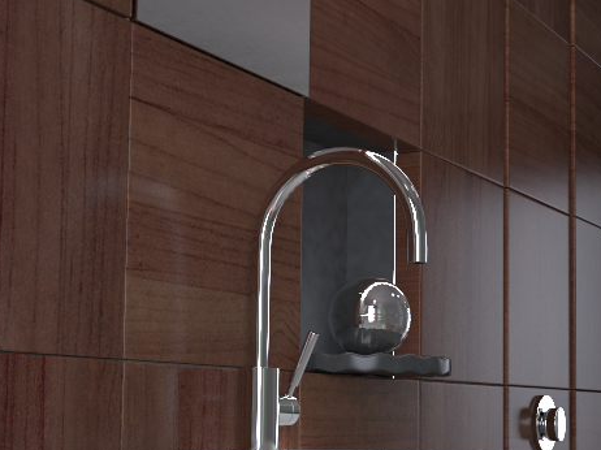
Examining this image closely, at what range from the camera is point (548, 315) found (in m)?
2.02

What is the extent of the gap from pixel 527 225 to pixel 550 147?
19 centimetres

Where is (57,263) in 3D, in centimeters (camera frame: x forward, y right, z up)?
(98, -21, -3)

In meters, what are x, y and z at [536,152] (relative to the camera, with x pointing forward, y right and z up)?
(2.02, 0.40, 0.12)

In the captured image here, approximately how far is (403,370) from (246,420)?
277 millimetres

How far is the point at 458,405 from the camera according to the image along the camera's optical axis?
1.68 meters

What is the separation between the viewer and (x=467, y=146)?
1769 mm

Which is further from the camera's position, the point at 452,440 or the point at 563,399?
the point at 563,399

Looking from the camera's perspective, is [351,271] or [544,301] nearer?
[351,271]

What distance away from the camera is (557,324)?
6.76ft

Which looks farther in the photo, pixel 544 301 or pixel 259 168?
pixel 544 301

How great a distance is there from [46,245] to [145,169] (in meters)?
0.16

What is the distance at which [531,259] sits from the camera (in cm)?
197

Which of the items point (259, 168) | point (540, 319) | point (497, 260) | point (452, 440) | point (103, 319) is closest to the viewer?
point (103, 319)

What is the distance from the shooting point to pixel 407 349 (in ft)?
5.23

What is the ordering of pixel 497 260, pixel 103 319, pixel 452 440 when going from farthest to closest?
1. pixel 497 260
2. pixel 452 440
3. pixel 103 319

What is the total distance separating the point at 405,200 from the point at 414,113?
55cm

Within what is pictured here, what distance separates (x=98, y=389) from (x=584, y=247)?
1386 millimetres

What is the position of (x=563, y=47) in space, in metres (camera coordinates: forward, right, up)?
(2.17, 0.48, 0.32)

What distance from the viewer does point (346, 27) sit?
1.46 metres

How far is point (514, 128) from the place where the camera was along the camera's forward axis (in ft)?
6.33

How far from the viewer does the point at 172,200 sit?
1.12m

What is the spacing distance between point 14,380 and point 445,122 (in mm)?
938
